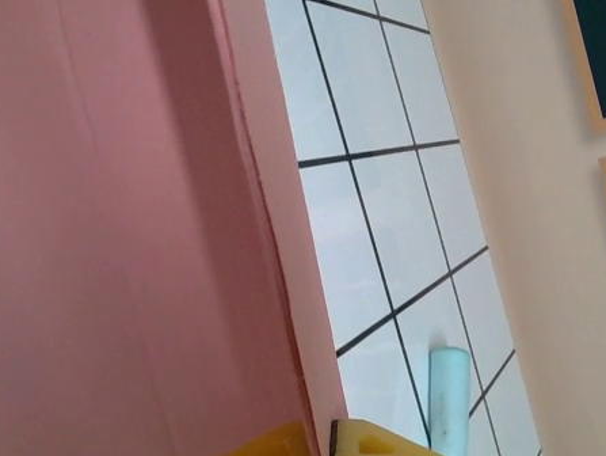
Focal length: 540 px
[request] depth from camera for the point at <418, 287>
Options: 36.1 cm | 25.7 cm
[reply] 36.1 cm
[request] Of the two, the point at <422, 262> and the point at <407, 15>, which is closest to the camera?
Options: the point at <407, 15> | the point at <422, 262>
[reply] the point at <422, 262>
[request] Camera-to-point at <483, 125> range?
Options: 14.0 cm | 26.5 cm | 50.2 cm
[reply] 50.2 cm
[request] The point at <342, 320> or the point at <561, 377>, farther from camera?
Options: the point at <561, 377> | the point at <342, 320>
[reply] the point at <561, 377>
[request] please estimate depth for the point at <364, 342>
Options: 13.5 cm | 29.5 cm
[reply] 29.5 cm
